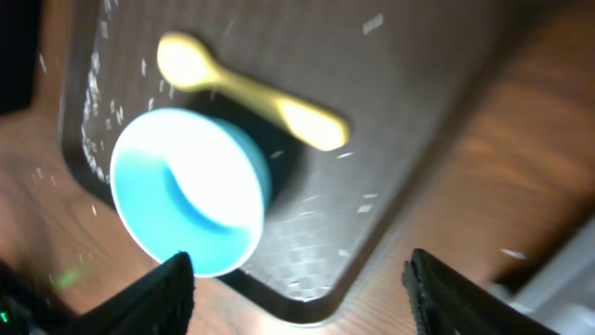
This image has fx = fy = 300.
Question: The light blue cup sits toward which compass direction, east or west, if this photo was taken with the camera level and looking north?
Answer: west

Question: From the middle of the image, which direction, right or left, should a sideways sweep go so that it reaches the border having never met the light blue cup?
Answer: right

